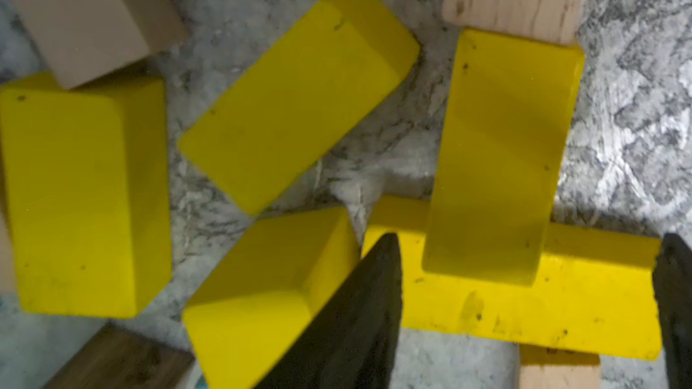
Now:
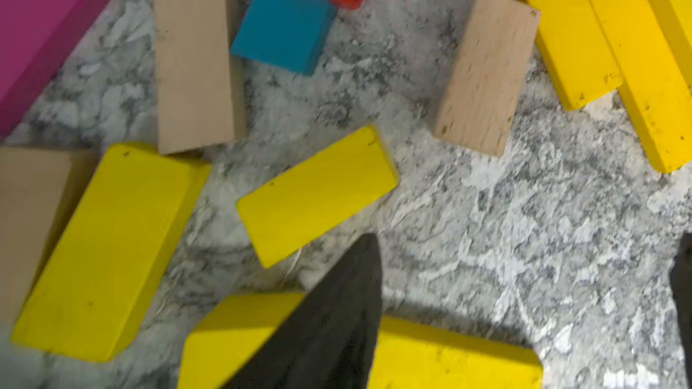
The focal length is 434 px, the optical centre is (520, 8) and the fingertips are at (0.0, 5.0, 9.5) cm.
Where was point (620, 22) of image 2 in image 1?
out of view
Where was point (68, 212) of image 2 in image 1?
out of view
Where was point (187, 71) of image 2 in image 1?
out of view
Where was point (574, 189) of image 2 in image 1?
out of view
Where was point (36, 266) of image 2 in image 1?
[6, 235]
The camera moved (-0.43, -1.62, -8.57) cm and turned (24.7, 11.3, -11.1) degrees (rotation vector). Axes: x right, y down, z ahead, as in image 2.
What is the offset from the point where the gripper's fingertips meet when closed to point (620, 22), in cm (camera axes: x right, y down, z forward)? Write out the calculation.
In image 1: out of view, so can't triangulate
Estimated depth ≈ 20.8 cm
Right of the camera = (x − centre x) × depth ÷ focal length = (620 − 520) × 20.8 ÷ 434 = 4.8 cm
Down from the camera = (y − centre y) × depth ÷ focal length = (22 − 8) × 20.8 ÷ 434 = 0.7 cm
From the fingertips = (right, down, depth) − fingertips = (4.8, 0.7, 20.8) − (0.0, 5.0, 9.5) = (4.8, -4.3, 11.3) cm
Between the fingers? no
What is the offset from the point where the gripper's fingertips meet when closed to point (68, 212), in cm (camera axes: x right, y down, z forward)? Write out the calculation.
In image 1: out of view, so can't triangulate
Estimated depth ≈ 15.2 cm
Right of the camera ≈ -15.9 cm
Down from the camera ≈ 6.7 cm
From the fingertips = (right, down, depth) − fingertips = (-15.9, 6.7, 15.2) − (0.0, 5.0, 9.5) = (-15.9, 1.7, 5.7) cm
Between the fingers? no
